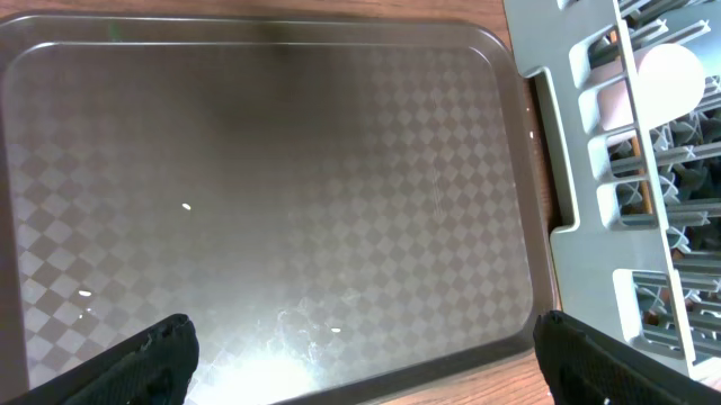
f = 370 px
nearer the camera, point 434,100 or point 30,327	point 30,327
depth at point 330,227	11 inches
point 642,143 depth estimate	10 inches
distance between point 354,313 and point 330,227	3 inches
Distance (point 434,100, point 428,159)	2 inches
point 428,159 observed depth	13 inches
